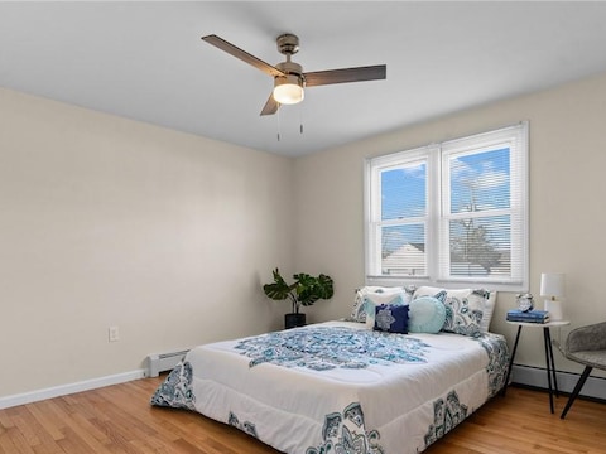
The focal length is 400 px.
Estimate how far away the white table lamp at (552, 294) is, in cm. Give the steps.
Opposite edges: (552, 272), (552, 320)
Actual size ≈ 36.6 cm
Size in the image = 320 − 272 = 48 px
Depth = focal length × actual size / size in the image = 400 × 36.6 / 48 = 305.0 cm
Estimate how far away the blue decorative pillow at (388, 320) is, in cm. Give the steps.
Opposite edges: (374, 318), (409, 318)
Actual size ≈ 30.6 cm
Size in the image = 409 − 374 = 35 px
Depth = focal length × actual size / size in the image = 400 × 30.6 / 35 = 349.7 cm
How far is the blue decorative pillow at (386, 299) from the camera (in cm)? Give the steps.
Opposite edges: (363, 310), (401, 292)
Actual size ≈ 39.7 cm
Size in the image = √((401 − 363)² + (310 − 292)²) = 42 px
Depth = focal length × actual size / size in the image = 400 × 39.7 / 42 = 378.1 cm
